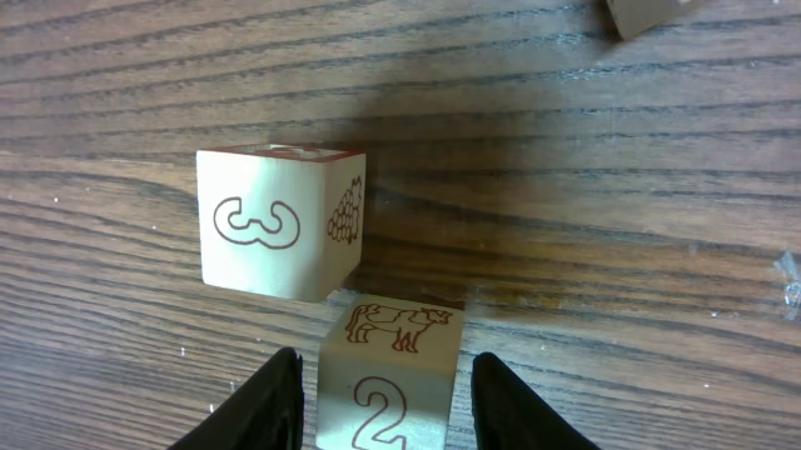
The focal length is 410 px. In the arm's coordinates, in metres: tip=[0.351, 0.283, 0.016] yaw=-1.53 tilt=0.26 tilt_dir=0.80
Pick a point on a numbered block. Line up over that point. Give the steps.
Numbered block: at (391, 345)
Spot straight below the gripper: (395, 372)
Gap right in the image ~ -0.002 m
Gap up in the image ~ 0.007 m
Image right, in the arm's axes = (cos(yaw), sin(yaw)) = (cos(-1.53), sin(-1.53)) = (0.041, -0.999)
Image up, in the arm's axes = (-sin(yaw), cos(yaw)) = (0.999, 0.041)
Move = gap right * image right + gap up * image up = -0.002 * (0.041, -0.999) + 0.007 * (0.999, 0.041) = (0.007, 0.002) m
Target = tip + move = (0.351, 0.283) + (0.007, 0.002) = (0.358, 0.285) m
Distance to move = sqrt(0.007**2 + 0.002**2) = 0.007 m
Lined up before moving (within 0.02 m)? 0.007 < 0.02, so yes
